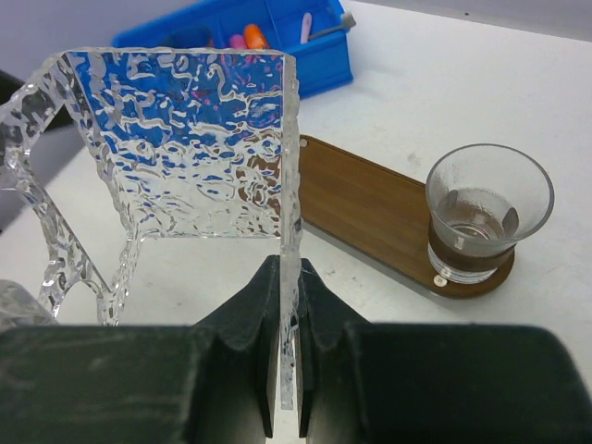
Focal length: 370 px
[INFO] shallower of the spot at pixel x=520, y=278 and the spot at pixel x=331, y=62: the spot at pixel x=520, y=278
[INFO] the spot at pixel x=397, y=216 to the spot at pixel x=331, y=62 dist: 244 mm
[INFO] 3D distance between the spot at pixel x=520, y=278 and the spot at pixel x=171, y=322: 370 mm
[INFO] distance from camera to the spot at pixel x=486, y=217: 330 mm
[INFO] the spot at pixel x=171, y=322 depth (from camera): 416 mm
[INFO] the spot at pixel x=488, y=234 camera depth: 338 mm
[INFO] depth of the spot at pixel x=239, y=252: 437 mm
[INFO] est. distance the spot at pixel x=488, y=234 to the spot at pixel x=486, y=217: 19 mm
